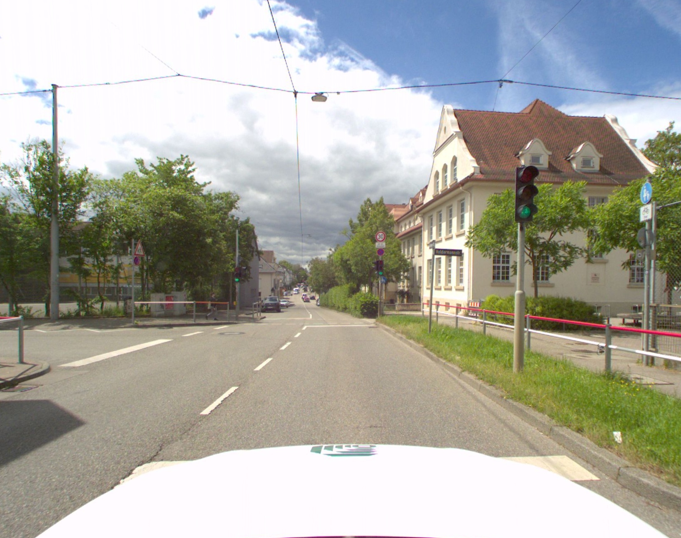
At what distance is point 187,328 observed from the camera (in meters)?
17.8

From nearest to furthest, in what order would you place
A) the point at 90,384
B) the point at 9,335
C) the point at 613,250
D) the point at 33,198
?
the point at 90,384 < the point at 9,335 < the point at 33,198 < the point at 613,250

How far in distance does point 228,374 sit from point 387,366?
3171 millimetres

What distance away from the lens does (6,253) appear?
62.1 feet

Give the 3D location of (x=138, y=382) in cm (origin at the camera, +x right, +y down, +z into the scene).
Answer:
(-363, 202, 710)

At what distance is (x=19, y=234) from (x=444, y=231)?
91.3ft

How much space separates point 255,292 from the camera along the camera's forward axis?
71.2 m

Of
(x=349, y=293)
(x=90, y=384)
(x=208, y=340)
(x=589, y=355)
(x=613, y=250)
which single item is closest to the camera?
(x=90, y=384)

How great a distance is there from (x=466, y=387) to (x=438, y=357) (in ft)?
7.66

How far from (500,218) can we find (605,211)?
19.5ft

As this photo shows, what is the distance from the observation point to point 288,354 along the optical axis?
400 inches

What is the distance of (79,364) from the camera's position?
29.3ft

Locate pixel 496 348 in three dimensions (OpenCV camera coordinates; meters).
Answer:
(3.34, 1.68, 8.56)

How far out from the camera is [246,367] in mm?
8437

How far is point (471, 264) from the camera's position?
27.8m

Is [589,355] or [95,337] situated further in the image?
[95,337]

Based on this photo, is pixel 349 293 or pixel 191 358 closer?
pixel 191 358

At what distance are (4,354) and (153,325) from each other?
7.06 meters

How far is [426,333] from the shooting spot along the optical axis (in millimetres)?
11667

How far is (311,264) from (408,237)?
77.9 ft

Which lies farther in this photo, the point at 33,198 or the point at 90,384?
the point at 33,198

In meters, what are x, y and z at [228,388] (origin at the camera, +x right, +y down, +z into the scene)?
(-1.84, 1.93, 6.47)

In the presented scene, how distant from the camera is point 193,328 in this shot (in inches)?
696
